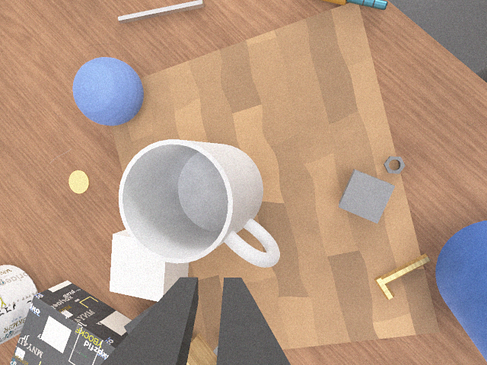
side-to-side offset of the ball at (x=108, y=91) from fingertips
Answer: 9.0 cm to the left
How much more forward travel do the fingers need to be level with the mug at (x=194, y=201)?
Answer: 18.2 cm
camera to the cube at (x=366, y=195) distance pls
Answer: 26.1 cm
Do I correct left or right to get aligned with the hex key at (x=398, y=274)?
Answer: Right
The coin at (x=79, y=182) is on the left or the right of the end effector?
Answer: Left
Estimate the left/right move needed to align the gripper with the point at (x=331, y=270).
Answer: 8.7 cm to the right
